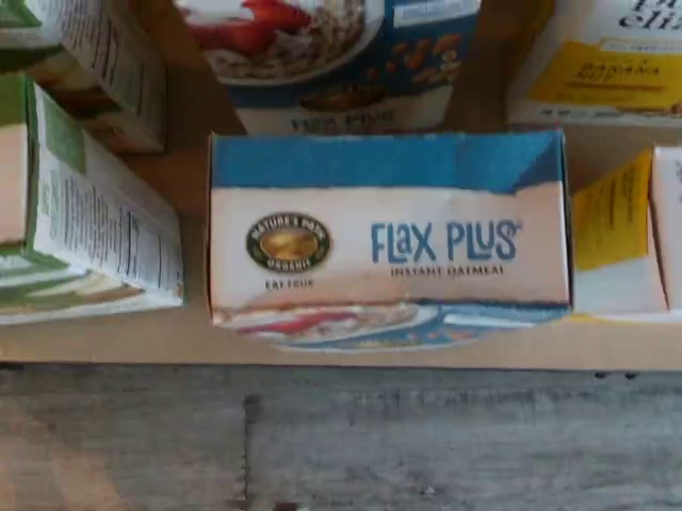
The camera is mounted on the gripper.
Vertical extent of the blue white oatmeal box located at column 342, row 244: 20.3 cm.
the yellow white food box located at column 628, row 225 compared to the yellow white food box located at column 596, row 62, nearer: The yellow white food box located at column 628, row 225.
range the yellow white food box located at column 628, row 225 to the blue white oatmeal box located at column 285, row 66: 16.8 cm.
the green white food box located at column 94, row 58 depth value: 31.5 cm.
